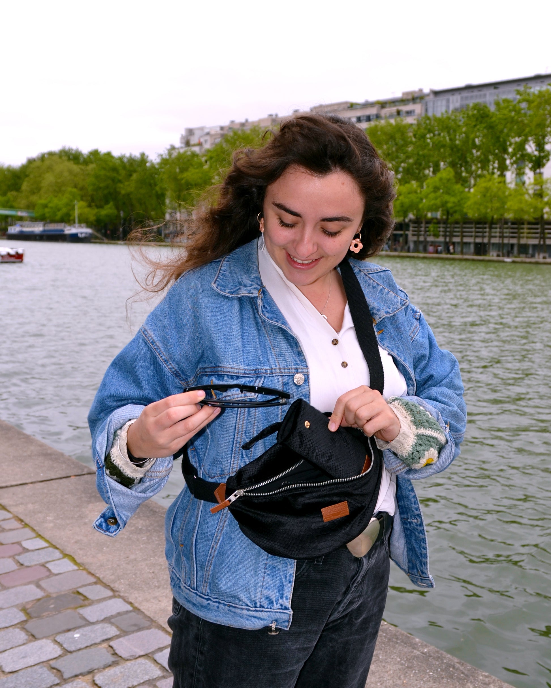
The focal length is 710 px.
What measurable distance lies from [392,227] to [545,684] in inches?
128

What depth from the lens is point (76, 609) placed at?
3201 millimetres

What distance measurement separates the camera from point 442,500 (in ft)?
21.6

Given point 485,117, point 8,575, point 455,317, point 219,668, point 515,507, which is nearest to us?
point 219,668

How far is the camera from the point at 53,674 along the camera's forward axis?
8.98 ft

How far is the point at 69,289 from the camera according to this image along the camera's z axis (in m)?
26.4

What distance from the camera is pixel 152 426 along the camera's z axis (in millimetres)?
1413

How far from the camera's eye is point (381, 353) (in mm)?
1824

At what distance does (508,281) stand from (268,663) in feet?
110

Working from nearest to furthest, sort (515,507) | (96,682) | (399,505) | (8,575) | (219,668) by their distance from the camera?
(219,668)
(399,505)
(96,682)
(8,575)
(515,507)

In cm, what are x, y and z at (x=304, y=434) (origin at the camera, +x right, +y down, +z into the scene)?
(6, 19, 147)

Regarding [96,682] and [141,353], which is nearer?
[141,353]

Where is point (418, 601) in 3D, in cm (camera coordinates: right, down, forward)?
(98, 176, 482)

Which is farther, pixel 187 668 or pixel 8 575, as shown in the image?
pixel 8 575

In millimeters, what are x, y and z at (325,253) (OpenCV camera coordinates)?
(122, -223, 1744)

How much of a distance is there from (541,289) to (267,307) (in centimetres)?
2977

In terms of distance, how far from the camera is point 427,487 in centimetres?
695

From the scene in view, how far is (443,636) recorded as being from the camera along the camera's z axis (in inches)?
175

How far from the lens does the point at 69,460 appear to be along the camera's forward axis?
525 cm

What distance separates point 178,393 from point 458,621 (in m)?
3.82

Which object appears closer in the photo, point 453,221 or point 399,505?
point 399,505

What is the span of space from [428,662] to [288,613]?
1666mm

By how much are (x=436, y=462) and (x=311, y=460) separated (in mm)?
390
